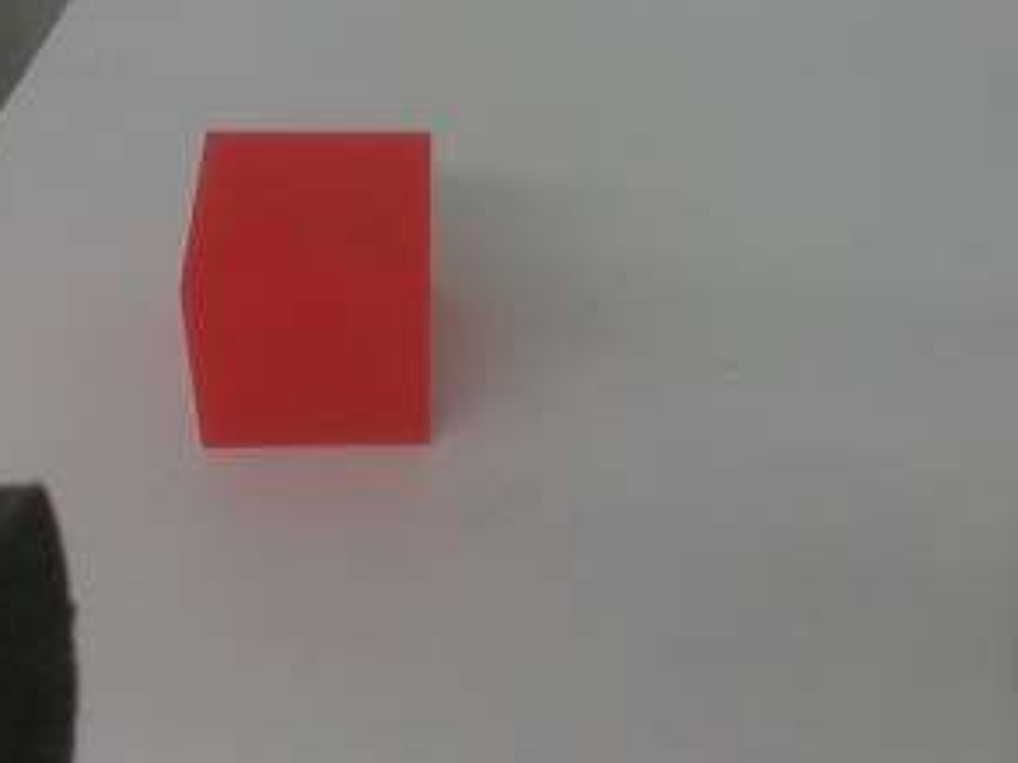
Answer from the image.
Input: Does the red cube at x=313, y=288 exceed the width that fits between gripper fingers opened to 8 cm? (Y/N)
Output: N
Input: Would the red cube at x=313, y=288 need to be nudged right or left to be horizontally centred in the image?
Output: right
